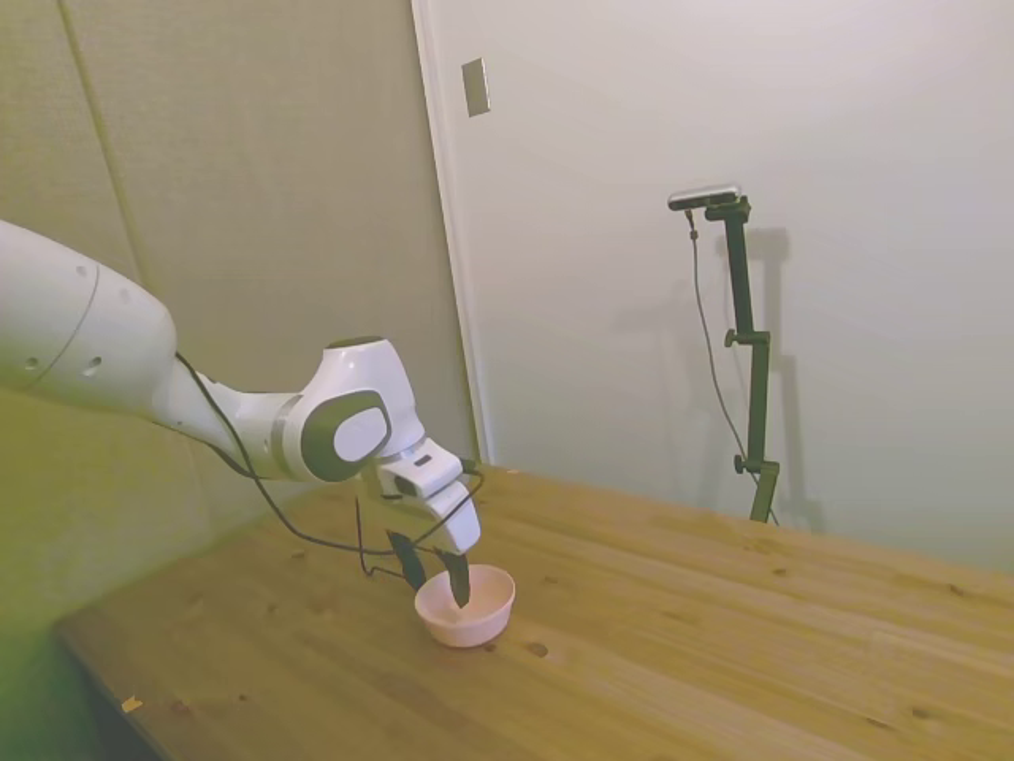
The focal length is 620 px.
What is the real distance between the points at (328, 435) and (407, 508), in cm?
17.8
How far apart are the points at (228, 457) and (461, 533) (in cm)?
26.6
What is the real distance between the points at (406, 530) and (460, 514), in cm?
10.6
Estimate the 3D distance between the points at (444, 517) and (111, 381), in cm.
34.8
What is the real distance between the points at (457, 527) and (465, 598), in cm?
13.4
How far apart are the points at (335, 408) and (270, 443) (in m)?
0.079
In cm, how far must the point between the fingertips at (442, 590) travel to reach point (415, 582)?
4.3
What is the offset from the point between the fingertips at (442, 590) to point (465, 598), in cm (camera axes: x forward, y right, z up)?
-3.6, 3.1, 0.2
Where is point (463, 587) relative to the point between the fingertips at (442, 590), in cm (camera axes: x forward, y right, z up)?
-4.3, 3.0, 1.8
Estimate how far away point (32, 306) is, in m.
0.408
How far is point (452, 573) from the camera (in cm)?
74.2
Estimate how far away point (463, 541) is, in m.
0.694
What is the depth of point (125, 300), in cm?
46.0
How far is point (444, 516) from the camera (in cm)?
68.0
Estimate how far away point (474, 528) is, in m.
0.705
